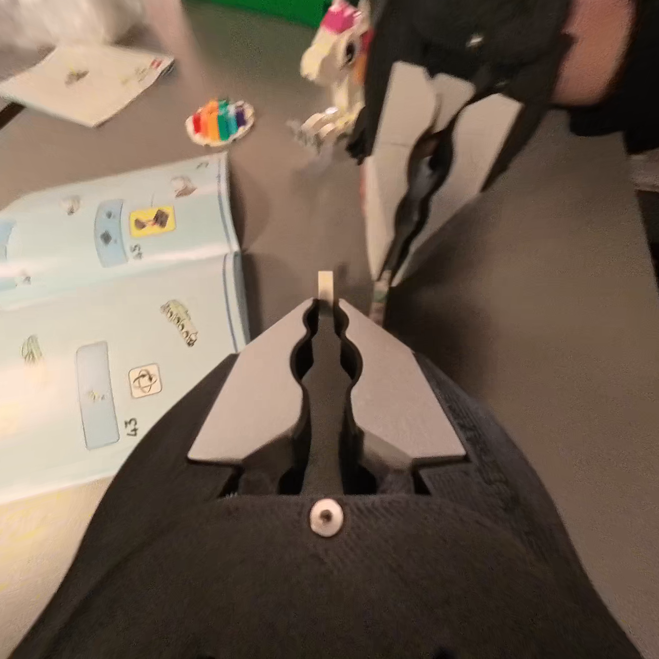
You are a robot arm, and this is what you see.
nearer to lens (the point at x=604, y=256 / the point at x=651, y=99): The point at x=604, y=256.
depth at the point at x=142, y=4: 345 mm.
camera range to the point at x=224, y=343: 154 mm.
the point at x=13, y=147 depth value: 274 mm.
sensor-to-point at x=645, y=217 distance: 344 mm.
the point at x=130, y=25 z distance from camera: 340 mm.
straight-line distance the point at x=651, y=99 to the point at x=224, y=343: 358 mm.
